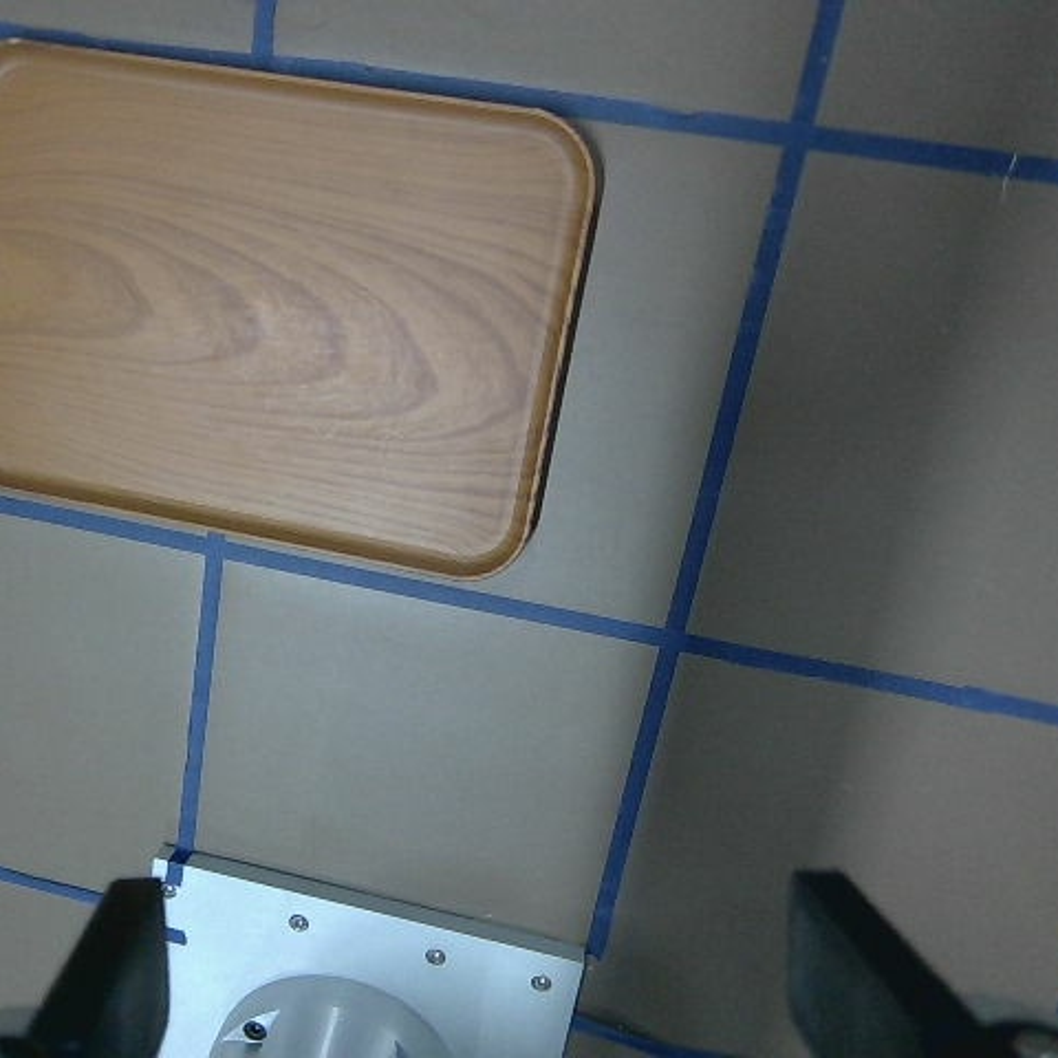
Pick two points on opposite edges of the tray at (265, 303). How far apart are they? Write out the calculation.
Physical size ≈ 22.1 cm
Edge pixels: (222, 529), (286, 78)
Size in pixels = √((286 − 222)² + (529 − 78)²) = 456 px
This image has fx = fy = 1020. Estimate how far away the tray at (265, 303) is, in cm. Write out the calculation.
Distance = focal length × physical size ÷ size in pixels = 1020 × 22.1 ÷ 456 = 49.4 cm
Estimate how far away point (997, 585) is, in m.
0.472
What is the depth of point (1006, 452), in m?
0.455
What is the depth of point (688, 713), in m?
0.517
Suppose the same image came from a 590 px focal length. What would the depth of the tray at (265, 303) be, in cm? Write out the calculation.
Distance = focal length × physical size ÷ size in pixels = 590 × 22.1 ÷ 456 = 28.6 cm
